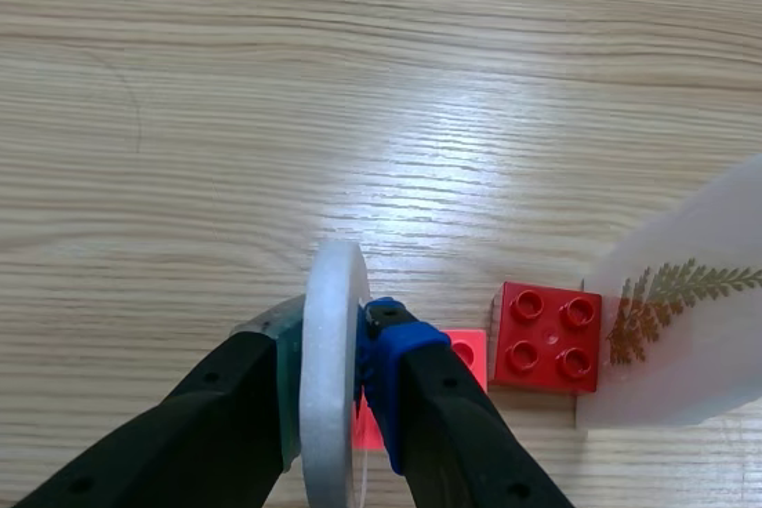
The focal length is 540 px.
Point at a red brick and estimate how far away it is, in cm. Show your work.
Location: (547, 338)
Opposite edges: (492, 333), (598, 343)
Apparent size = √((598 - 492)² + (343 - 333)²) = 106 px
Real size ≈ 3.3 cm
Depth = focal length × real size / apparent size = 540 × 3.3 / 106 = 16.8 cm
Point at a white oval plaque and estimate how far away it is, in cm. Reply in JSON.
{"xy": [748, 251], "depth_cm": 10.6}
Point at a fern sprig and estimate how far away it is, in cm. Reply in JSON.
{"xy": [671, 298], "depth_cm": 13.0}
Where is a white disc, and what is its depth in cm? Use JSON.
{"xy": [330, 287], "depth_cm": 10.0}
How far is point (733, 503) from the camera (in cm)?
18.9
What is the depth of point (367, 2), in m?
0.225
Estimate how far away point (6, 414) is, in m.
0.175
